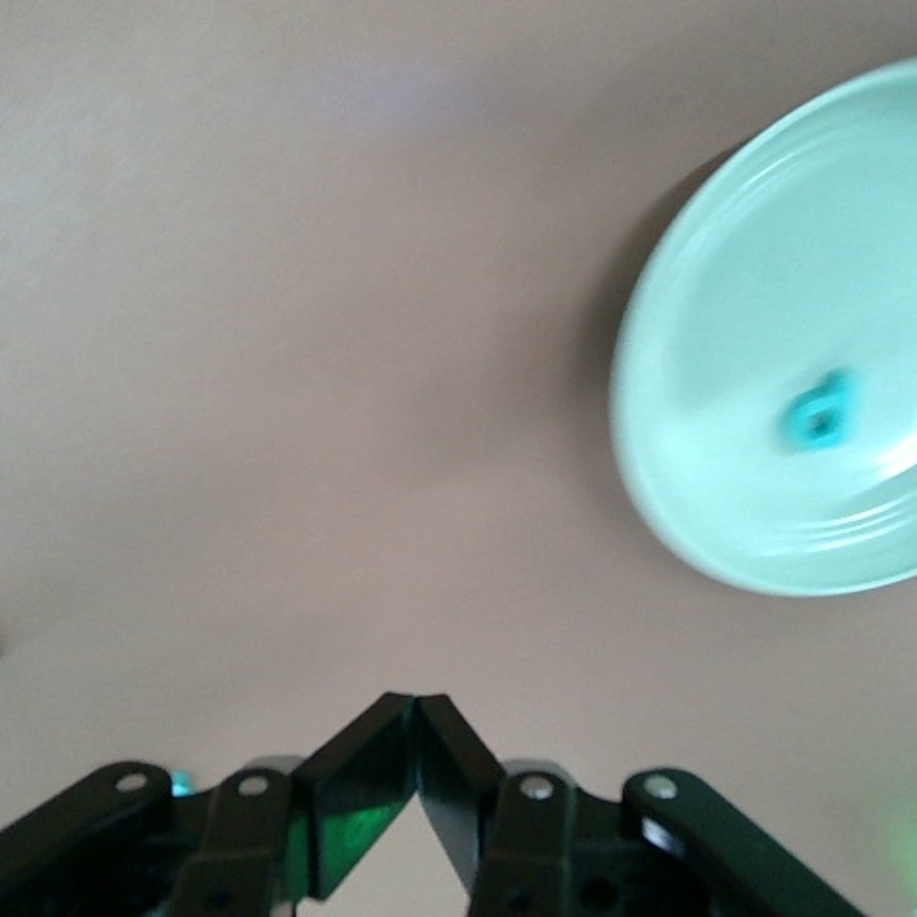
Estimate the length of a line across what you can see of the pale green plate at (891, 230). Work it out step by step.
True size ≈ 19.3 cm
Edges: (843, 85), (843, 591)
Size in pixels = 591 − 85 = 506 px
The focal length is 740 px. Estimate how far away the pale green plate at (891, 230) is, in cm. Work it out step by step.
Distance = focal length × true size / size in pixels = 740 × 19.3 / 506 = 28.2 cm
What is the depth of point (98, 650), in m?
0.326
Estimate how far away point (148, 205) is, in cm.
24.6
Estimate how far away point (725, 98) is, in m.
0.245
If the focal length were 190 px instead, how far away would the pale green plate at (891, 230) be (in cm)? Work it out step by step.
Distance = focal length × true size / size in pixels = 190 × 19.3 / 506 = 7.2 cm
